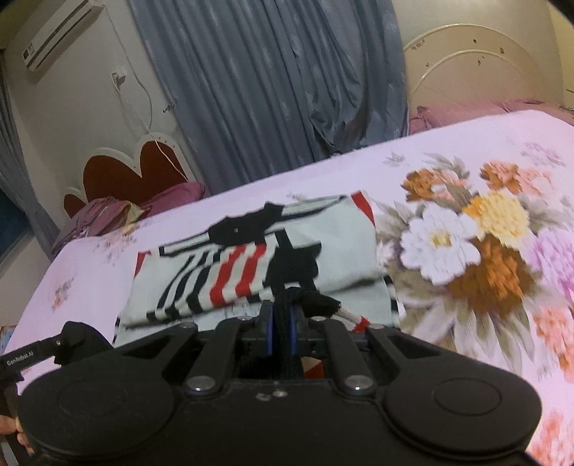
distance camera the point at <223, 164>
Measure in millimeters. No need to be exact. Number only.
Answer:
1706
Taking the point at <414, 182> as the closer one, how much farther is the point at <270, 27>? Measure in millimeters. No need to be exact. Number only.
Answer:
729
camera to the point at <453, 196> longer than camera to the point at <262, 23>?
Answer:
No.
